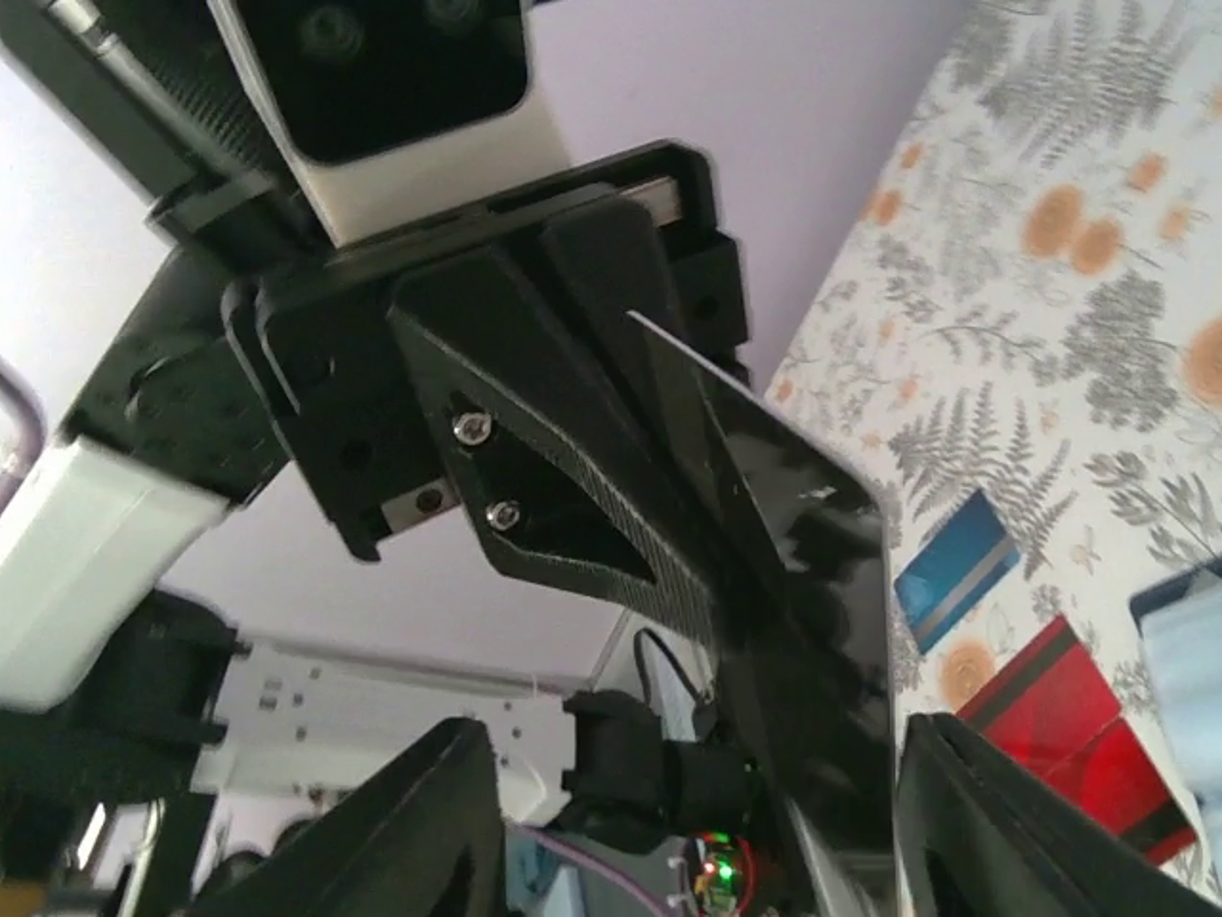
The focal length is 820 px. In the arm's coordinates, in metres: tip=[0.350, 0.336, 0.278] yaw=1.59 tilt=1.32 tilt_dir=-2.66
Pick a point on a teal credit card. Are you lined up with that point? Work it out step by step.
Teal credit card: pixel (967, 554)
Spot straight below the gripper: (839, 777)
Error right in the picture ≈ -0.194 m (measured parallel to the ground, though from here the point appears right of the landing spot)
Error up in the picture ≈ 0.189 m
Picture right, in the arm's axes = (cos(yaw), sin(yaw)) = (cos(1.59), sin(1.59)) = (-0.019, 1.000)
Picture up, in the arm's axes = (-sin(yaw), cos(yaw)) = (-1.000, -0.019)
Move = error right · picture right + error up · picture up = -0.194 · (-0.019, 1.000) + 0.189 · (-1.000, -0.019) = (-0.185, -0.198) m
Target = tip + move = (0.350, 0.336) + (-0.185, -0.198) = (0.165, 0.138) m
Distance to move = √((-0.185)² + (-0.198)²) = 0.271 m
Lined up (within 0.02 m)? 0.271 ≥ 0.02, so no
